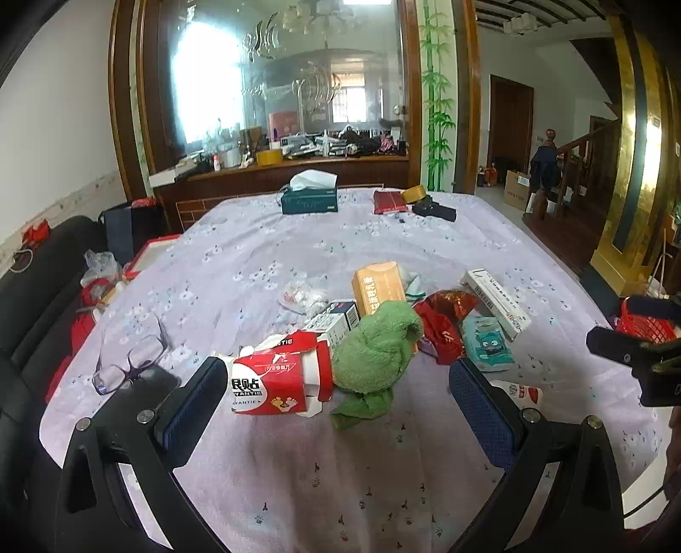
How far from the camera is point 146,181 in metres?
1.119

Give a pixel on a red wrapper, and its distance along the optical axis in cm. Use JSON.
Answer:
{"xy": [444, 323], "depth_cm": 28.6}

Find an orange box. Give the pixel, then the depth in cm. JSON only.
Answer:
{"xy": [379, 287], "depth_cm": 28.7}

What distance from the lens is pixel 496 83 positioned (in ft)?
9.771

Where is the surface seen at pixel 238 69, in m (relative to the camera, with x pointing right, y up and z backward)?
(-0.490, 1.046, -0.890)

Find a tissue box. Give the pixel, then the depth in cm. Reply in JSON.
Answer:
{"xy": [310, 198], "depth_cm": 63.6}

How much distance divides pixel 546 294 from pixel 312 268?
410 millimetres

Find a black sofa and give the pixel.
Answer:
(38, 272)

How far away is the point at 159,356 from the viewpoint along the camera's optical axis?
27.9 centimetres

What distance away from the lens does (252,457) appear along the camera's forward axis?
18.6cm

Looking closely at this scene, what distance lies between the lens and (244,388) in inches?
7.77

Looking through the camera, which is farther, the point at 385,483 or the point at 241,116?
the point at 241,116

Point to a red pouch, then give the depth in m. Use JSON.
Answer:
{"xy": [389, 200], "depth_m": 0.670}

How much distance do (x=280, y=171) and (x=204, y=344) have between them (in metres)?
0.803

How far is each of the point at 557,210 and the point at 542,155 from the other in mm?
700

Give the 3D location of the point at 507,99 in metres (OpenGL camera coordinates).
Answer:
(3.041, 3.319, -3.109)

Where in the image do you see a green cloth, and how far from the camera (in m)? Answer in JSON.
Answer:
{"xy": [376, 353], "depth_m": 0.196}

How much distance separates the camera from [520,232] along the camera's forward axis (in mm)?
537

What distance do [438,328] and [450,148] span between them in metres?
1.053

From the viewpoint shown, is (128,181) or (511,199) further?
(511,199)

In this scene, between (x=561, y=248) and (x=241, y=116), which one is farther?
(x=561, y=248)

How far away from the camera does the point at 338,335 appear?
262mm

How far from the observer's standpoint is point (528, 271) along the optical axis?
0.399 m
